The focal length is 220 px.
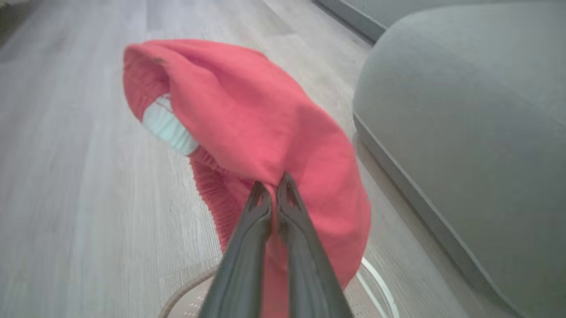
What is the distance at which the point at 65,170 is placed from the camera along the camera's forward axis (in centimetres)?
58.4

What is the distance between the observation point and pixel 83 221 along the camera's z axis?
49.7 cm

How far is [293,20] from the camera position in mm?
1234

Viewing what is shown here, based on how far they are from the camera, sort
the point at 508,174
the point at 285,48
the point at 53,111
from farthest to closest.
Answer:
1. the point at 285,48
2. the point at 53,111
3. the point at 508,174

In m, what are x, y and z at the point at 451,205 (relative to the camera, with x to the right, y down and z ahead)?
(0.287, 0.090, 0.357)

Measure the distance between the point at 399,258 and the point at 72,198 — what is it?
798 millimetres

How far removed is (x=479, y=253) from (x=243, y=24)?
133.7cm

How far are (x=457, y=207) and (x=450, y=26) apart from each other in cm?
30.2

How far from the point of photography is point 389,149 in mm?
470

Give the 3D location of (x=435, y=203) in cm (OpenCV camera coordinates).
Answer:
(27.9, 9.3, 38.6)

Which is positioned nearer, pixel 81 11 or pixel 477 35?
pixel 477 35

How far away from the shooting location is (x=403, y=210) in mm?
526

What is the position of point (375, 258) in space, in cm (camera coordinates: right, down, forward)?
(20.2, 22.9, 46.0)

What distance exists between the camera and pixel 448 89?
32.5 centimetres

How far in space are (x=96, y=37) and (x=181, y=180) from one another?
109.6 centimetres

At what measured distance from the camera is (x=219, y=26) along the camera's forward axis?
1167 millimetres

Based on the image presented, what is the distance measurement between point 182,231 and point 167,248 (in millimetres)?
44

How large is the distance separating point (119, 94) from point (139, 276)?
0.67 m

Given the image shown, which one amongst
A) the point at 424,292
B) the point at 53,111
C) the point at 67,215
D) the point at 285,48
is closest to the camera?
the point at 424,292

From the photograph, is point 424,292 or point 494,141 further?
point 424,292

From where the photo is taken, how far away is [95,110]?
73.7 cm

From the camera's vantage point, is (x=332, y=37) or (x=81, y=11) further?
(x=81, y=11)

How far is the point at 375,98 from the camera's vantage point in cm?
47.2
